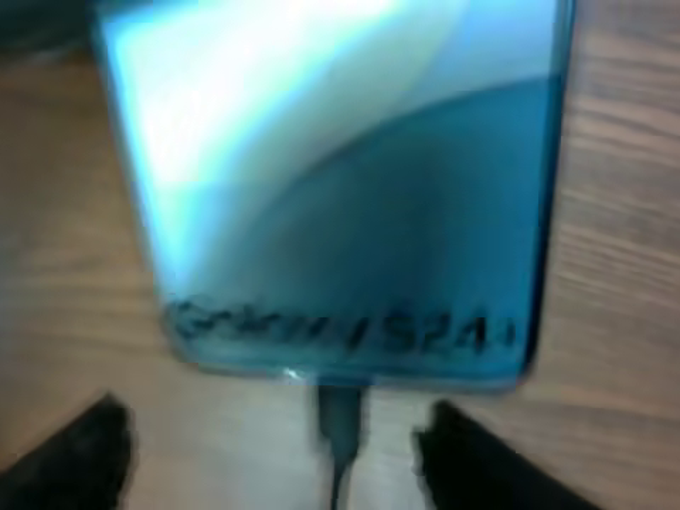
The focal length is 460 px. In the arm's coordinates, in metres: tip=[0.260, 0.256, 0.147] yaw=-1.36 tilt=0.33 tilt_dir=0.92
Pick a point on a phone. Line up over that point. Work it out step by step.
Phone: pixel (337, 125)
Spot straight below the gripper: (349, 266)
Gap right in the image ≈ 0.010 m, after correcting for the viewing angle (in raw pixels, the point is left of the landing spot)
Gap up in the image ≈ 0.058 m
Image right, in the arm's axes = (cos(yaw), sin(yaw)) = (cos(-1.36), sin(-1.36)) = (0.209, -0.978)
Image up, in the arm's axes = (-sin(yaw), cos(yaw)) = (0.978, 0.209)
Move = gap right × image right + gap up × image up = 0.010 × (0.209, -0.978) + 0.058 × (0.978, 0.209) = (0.059, 0.002) m
Target = tip + move = (0.260, 0.256) + (0.059, 0.002) = (0.319, 0.258) m
Distance to move = √(0.059² + 0.002²) = 0.059 m
Already lined up (within 0.02 m)? 0.059 ≥ 0.02, so no
